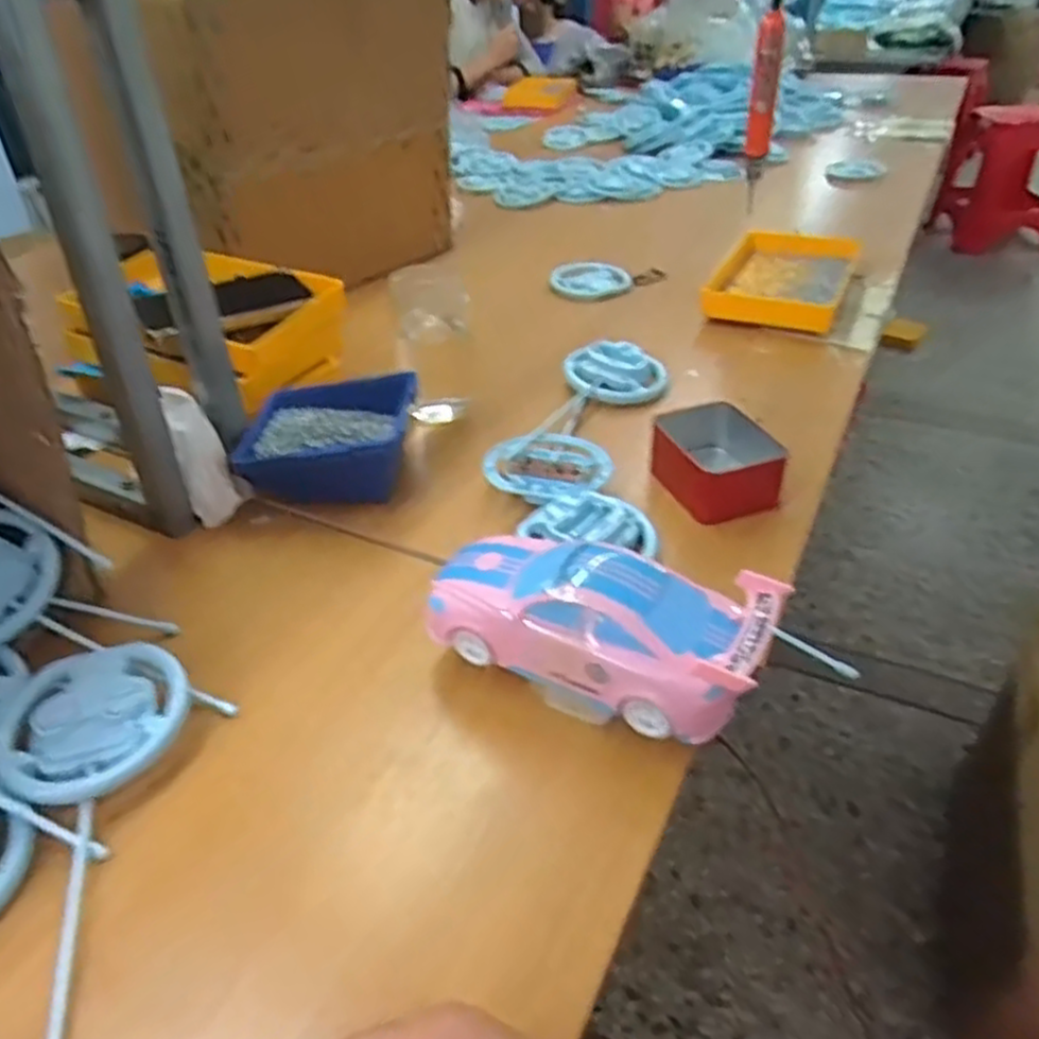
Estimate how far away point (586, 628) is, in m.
0.43
